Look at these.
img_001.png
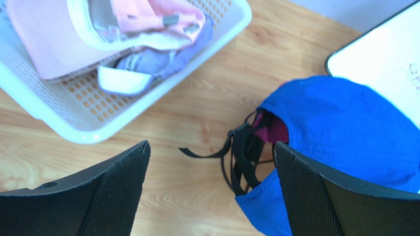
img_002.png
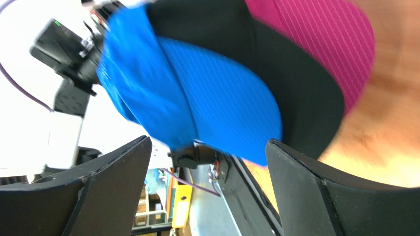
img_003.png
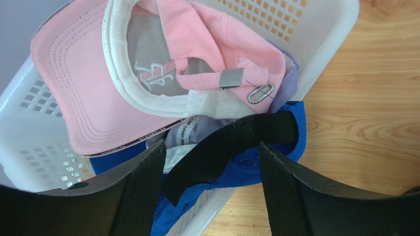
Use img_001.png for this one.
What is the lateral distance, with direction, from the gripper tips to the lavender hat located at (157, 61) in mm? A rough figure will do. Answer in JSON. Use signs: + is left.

{"left_mm": 78}

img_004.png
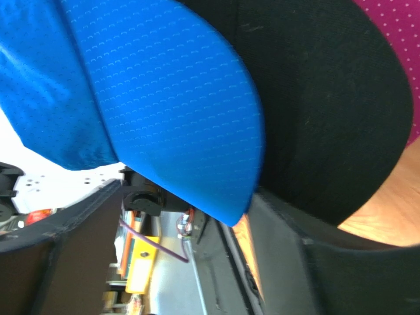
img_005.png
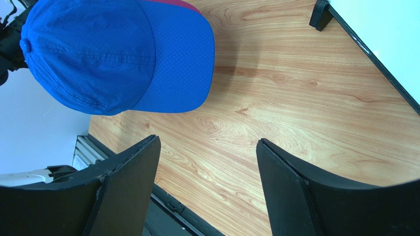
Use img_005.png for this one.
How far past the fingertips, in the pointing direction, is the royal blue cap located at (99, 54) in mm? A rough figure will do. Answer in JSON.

{"answer_mm": 139}

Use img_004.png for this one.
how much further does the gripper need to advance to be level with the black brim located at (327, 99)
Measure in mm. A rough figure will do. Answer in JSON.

{"answer_mm": 6}

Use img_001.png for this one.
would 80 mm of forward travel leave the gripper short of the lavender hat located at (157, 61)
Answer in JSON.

{"answer": true}

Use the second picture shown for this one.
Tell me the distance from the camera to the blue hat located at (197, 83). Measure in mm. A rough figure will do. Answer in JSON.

{"answer_mm": 191}

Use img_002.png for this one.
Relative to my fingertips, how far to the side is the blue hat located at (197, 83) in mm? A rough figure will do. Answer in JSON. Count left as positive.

{"left_mm": 8}

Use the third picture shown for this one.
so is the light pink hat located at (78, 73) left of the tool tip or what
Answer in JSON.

{"answer": true}

